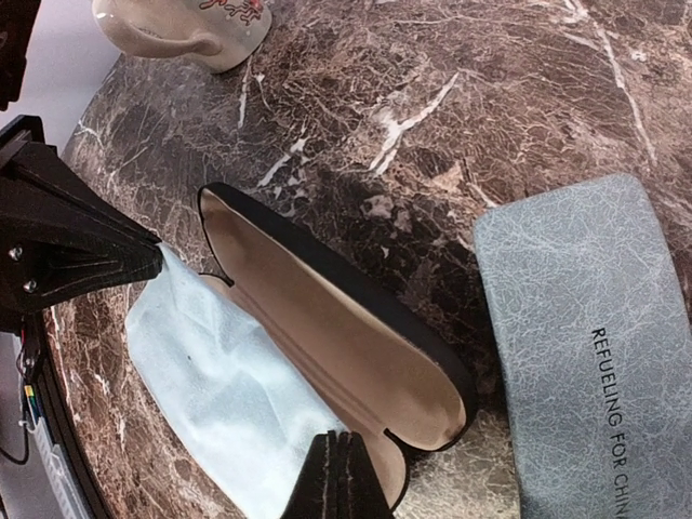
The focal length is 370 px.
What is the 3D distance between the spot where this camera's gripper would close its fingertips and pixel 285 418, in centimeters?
2.4

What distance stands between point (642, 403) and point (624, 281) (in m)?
0.04

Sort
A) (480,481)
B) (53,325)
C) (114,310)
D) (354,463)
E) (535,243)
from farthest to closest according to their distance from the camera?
(53,325) → (114,310) → (480,481) → (535,243) → (354,463)

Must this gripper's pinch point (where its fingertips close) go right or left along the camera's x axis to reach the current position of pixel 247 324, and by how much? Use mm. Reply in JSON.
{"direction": "left", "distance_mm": 33}

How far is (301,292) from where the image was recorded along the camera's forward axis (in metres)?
0.17

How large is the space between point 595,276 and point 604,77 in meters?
0.11

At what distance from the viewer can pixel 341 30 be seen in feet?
0.70

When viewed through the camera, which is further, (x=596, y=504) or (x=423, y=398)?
(x=423, y=398)

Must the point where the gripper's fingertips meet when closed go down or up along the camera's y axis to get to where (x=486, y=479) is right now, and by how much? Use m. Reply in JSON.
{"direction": "down", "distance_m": 0.038}

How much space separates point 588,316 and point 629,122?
10.2 cm

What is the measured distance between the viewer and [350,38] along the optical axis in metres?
0.21

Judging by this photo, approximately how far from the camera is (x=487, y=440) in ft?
0.42

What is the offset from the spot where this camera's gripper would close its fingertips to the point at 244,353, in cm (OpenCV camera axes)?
(-3.3, -1.9, 3.3)

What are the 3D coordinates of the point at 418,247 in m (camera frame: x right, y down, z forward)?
(0.037, -0.006, 0.162)

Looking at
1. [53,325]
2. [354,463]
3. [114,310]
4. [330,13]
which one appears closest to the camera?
[354,463]

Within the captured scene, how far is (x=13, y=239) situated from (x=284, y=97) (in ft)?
0.58

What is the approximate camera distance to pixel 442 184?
0.532 ft

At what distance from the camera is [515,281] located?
0.11 m

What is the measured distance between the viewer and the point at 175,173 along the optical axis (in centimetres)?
26.2

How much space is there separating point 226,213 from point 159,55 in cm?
11.9

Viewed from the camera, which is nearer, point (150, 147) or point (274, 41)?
point (274, 41)

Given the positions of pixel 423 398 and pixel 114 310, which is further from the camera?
pixel 114 310

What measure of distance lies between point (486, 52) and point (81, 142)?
1.596ft

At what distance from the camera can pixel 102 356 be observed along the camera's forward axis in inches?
10.49

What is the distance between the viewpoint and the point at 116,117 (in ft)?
1.17

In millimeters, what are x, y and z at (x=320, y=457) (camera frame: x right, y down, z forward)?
(-4, 46, 78)

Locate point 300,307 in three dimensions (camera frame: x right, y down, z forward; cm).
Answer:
(-1.6, 2.1, 16.4)
